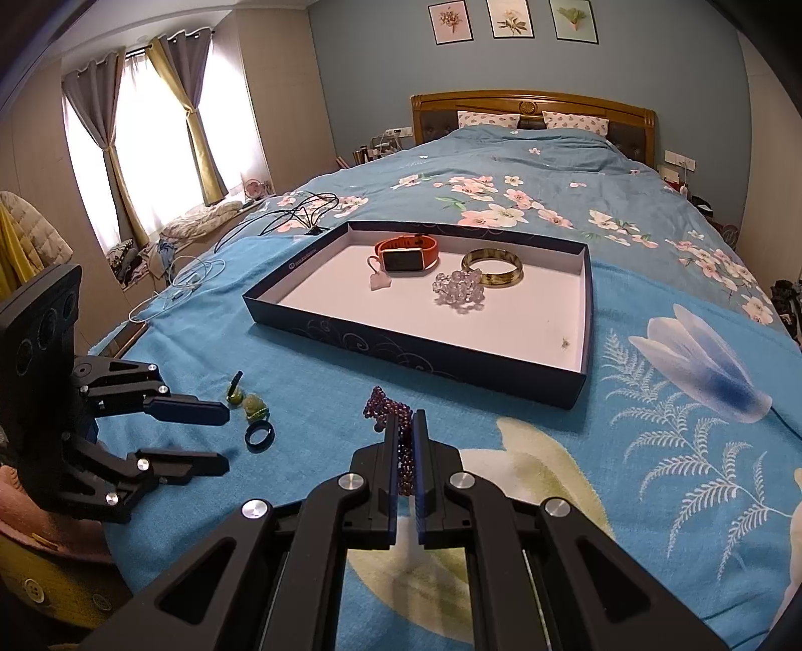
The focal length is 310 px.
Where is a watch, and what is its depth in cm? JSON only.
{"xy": [407, 252], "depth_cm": 29.8}
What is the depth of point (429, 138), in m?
1.967
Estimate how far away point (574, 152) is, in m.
1.200
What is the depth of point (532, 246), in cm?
28.7
